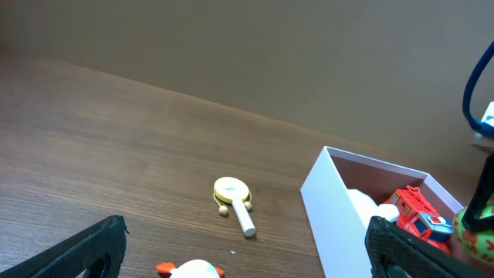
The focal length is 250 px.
Prompt: How far are you from the box at column 332, row 218? Measure from the fingertips. [inches]
Response: 9.4

